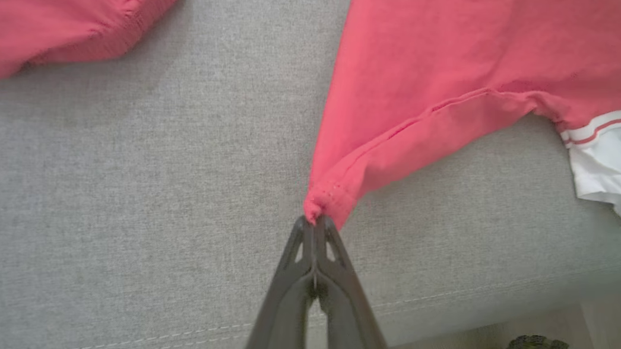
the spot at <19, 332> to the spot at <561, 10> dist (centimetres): 43.1
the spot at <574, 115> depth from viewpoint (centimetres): 23.3
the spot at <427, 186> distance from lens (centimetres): 20.4
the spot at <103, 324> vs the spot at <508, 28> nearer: spot at <103, 324>
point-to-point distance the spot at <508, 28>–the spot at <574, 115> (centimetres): 9.0
